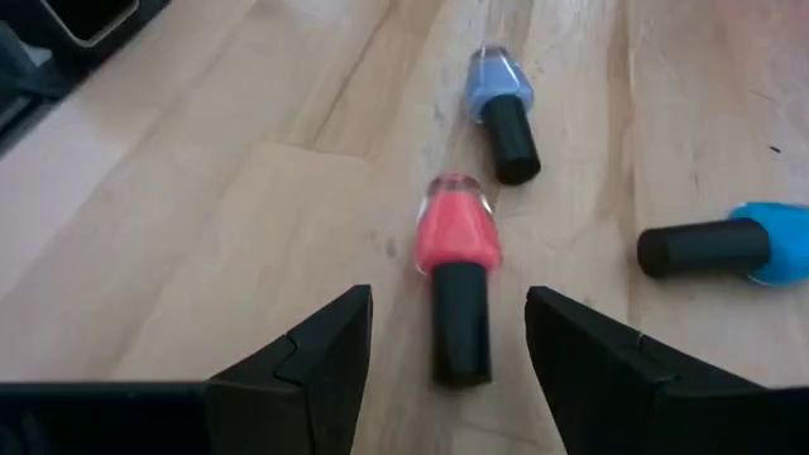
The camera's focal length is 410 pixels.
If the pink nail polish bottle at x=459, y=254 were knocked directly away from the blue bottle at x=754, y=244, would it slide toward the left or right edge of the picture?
left
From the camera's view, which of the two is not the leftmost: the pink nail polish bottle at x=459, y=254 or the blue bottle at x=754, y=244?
the blue bottle
